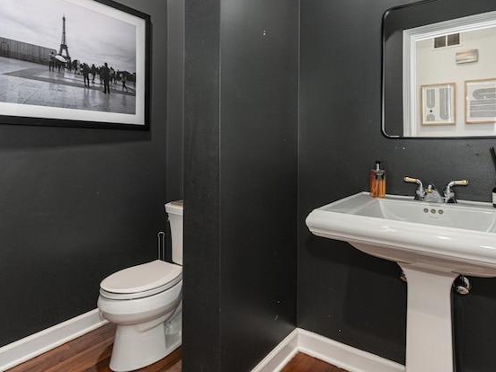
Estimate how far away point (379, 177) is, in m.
1.500
